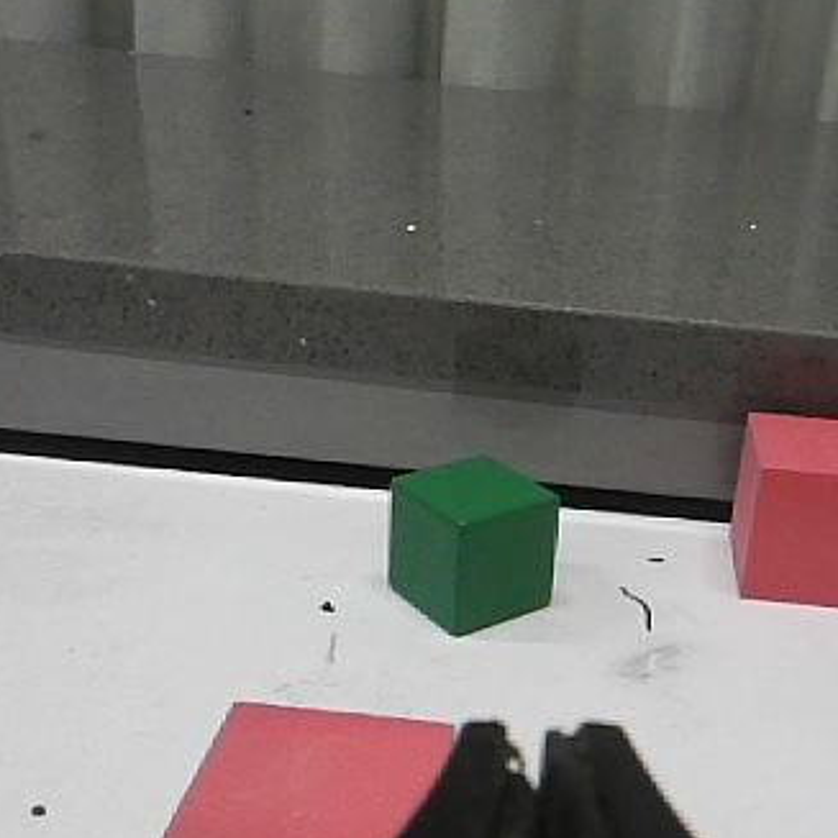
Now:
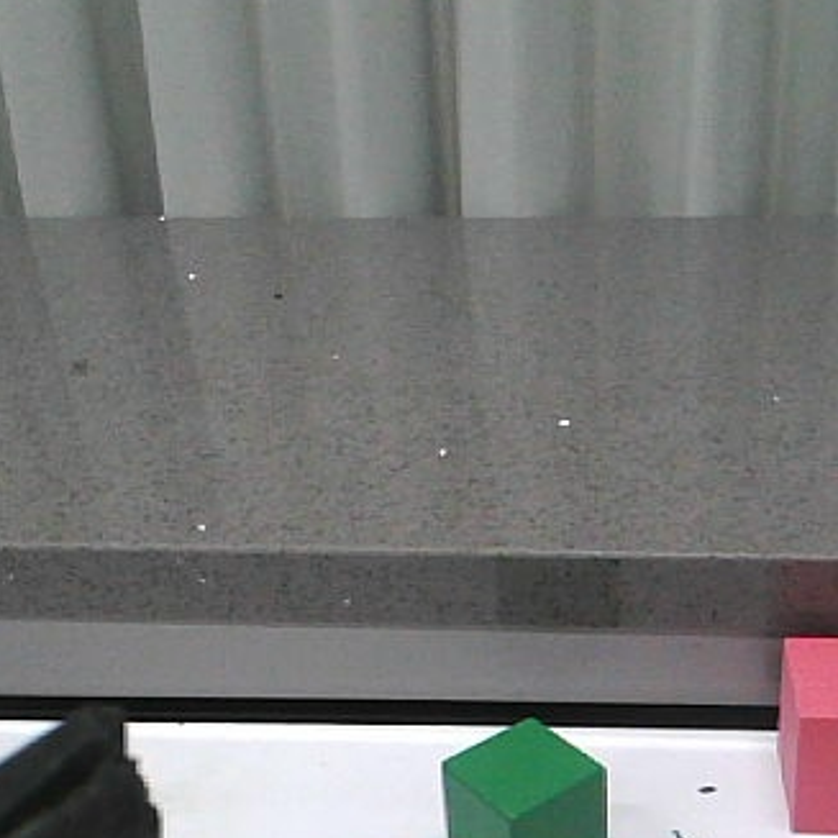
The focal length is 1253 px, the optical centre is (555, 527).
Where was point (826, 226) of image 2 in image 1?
[806, 125]
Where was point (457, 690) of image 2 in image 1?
[410, 458]
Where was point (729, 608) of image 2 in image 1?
[695, 381]
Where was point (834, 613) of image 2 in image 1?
[800, 395]
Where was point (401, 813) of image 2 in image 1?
[340, 551]
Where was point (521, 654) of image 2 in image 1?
[477, 417]
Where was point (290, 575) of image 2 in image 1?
[246, 305]
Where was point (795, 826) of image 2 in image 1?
[744, 591]
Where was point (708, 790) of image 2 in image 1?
[658, 560]
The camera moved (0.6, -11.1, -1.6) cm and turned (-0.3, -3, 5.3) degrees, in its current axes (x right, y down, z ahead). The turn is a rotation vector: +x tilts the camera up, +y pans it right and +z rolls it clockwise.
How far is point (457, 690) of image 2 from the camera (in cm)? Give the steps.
Same point in image 1: (410, 458)
Lens distortion: small
Corrected for the turn = (410, 458) rotated by (0.3, 3, -5.3) degrees = (470, 462)
Shift in y = 462 − 690 = -228 px
Pixels from centre = 462 − 527 = -65 px
Depth = (focal length × move down − pixels from centre × move ahead) / shift = (1253 × (-11.1) − (-65) × (-1.6)) / (-228) = (-13908.3 − 104) / (-228) = -14012.3 / (-228) = 61.5 cm
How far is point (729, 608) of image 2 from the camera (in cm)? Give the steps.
Same point in image 1: (695, 381)
Lens distortion: small
Corrected for the turn = (695, 381) rotated by (0.3, 3, -5.3) degrees = (747, 358)
Shift in y = 358 − 608 = -250 px
Pixels from centre = 358 − 527 = -169 px
Depth = (focal length × move down − pixels from centre × move ahead) / shift = (1253 × (-11.1) − (-169) × (-1.6)) / (-250) = (-13908.3 − 270.4) / (-250) = -14178.7 / (-250) = 56.7 cm
